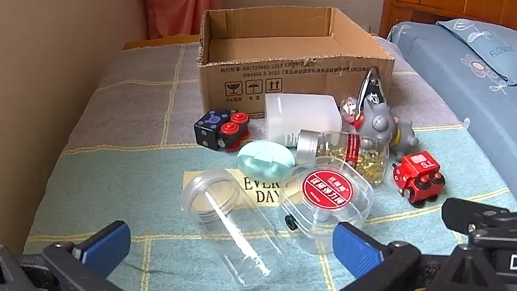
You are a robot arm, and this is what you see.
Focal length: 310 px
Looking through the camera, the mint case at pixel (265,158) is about 31 cm away.
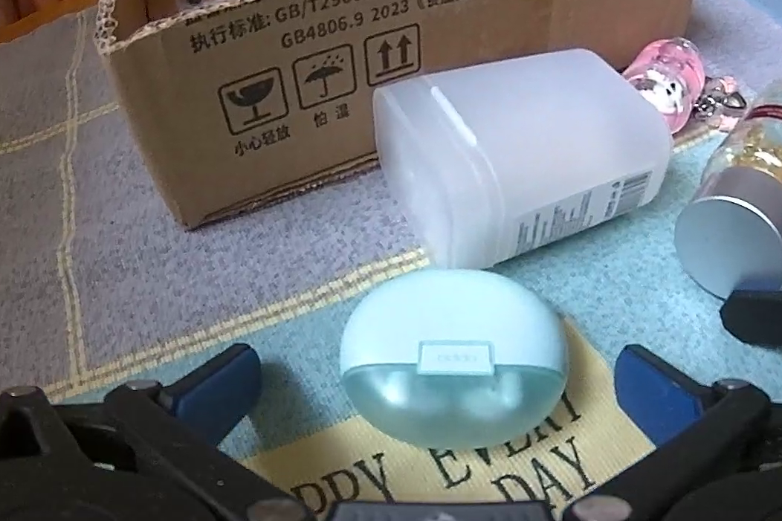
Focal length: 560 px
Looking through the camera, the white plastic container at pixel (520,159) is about 15 cm away.
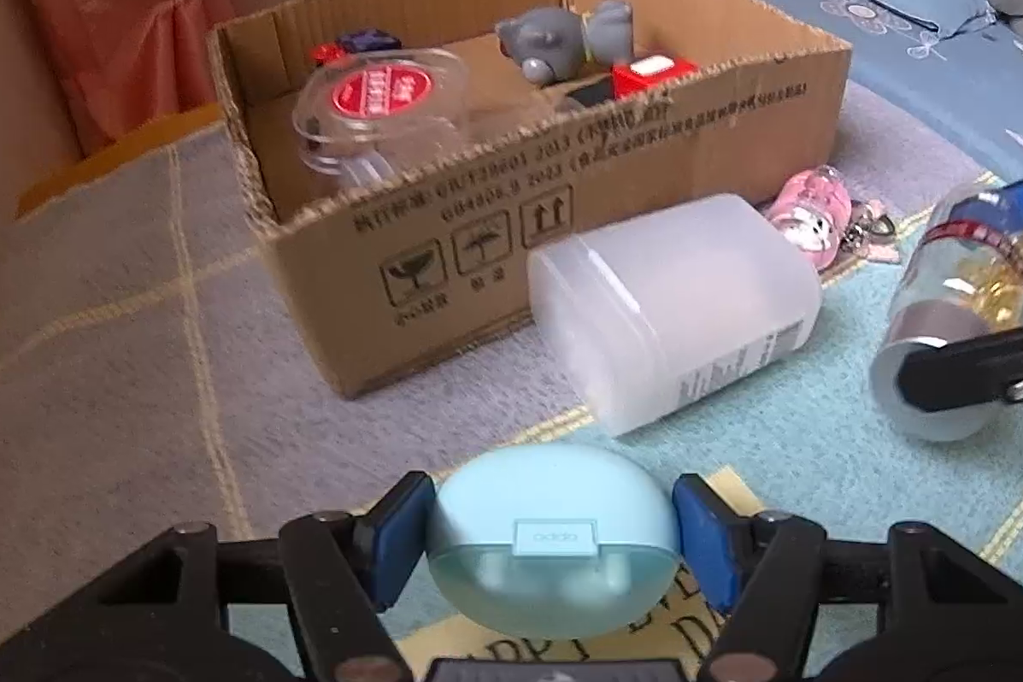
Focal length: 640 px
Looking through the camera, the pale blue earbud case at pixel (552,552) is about 12 cm away.
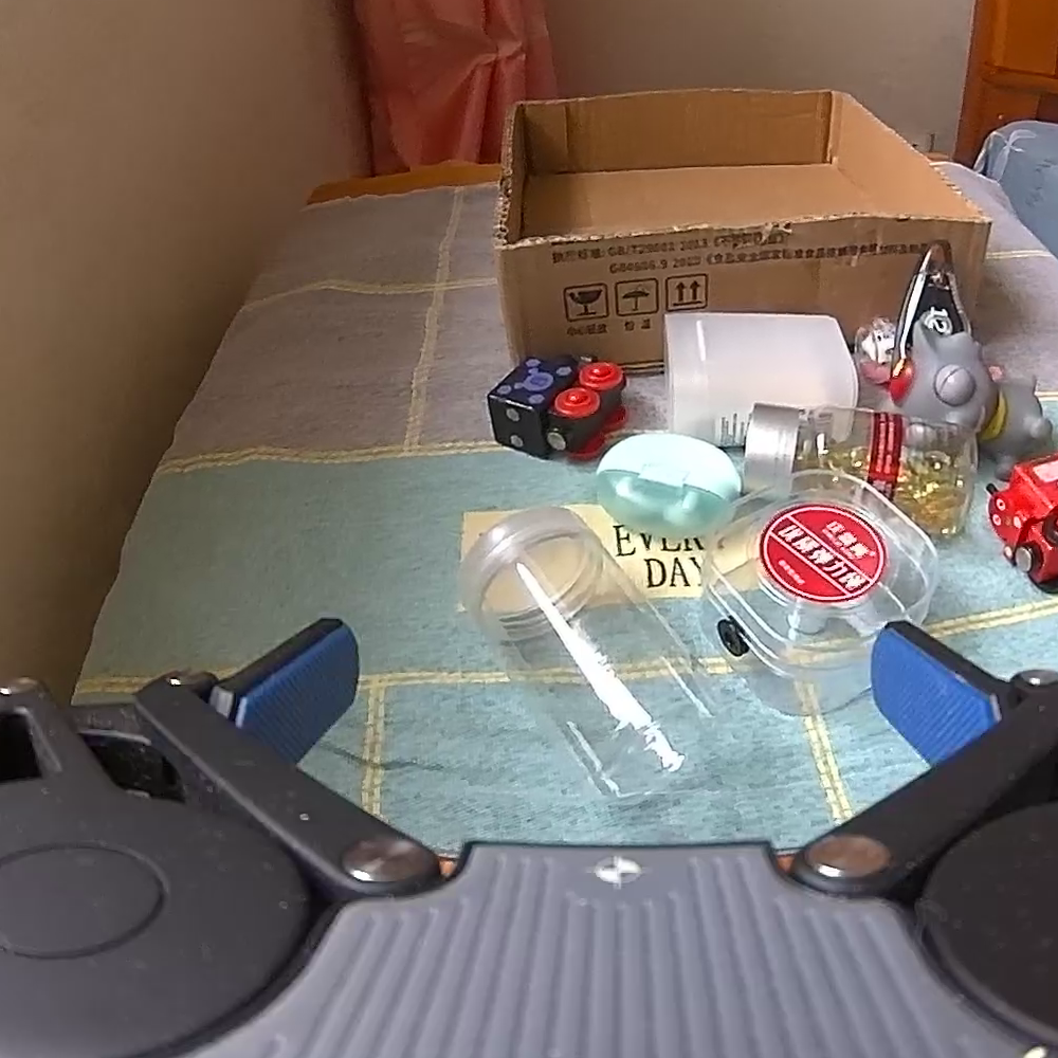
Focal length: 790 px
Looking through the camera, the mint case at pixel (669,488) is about 31 cm away.
